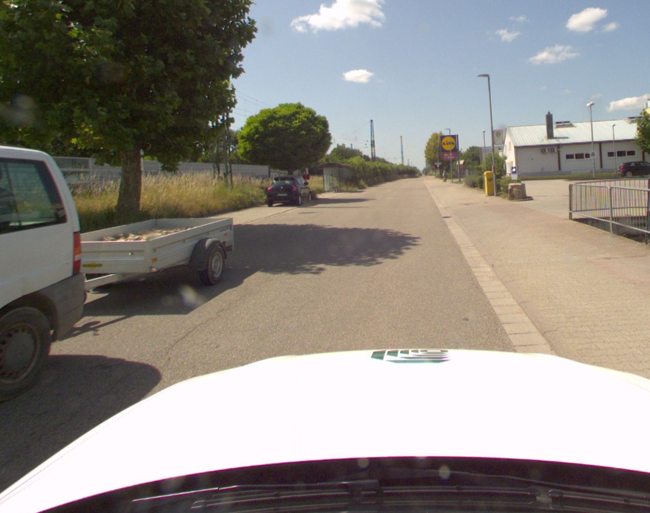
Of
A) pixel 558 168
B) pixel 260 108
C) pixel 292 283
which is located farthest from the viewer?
pixel 558 168

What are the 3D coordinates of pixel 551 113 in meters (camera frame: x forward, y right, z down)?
(54.42, 28.95, -17.73)

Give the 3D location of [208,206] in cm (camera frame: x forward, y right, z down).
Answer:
(1992, -450, -207)

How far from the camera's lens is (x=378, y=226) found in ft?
43.1

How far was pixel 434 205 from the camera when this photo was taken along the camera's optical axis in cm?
2035

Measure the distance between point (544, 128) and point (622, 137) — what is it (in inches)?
431

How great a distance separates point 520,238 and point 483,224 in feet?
9.08

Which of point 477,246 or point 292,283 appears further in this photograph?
point 477,246

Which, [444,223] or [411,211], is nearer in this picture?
[444,223]

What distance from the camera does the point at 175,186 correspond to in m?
18.8

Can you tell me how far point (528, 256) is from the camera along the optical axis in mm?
7568

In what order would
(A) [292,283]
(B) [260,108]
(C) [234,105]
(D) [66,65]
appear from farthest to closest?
(B) [260,108] → (C) [234,105] → (D) [66,65] → (A) [292,283]

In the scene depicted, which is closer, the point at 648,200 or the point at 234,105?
the point at 648,200

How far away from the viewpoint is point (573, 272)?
6.28 metres

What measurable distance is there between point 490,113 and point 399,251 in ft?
56.4

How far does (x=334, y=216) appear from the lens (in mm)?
16885

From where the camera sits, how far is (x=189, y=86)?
13.8 meters

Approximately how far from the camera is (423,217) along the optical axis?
15443 millimetres

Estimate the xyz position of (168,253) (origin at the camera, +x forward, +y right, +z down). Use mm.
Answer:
(6664, -1971, -85)

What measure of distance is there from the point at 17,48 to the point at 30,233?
24.3 ft

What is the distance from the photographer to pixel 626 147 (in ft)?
167

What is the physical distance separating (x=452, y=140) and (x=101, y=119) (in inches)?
1922

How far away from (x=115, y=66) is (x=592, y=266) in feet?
32.8
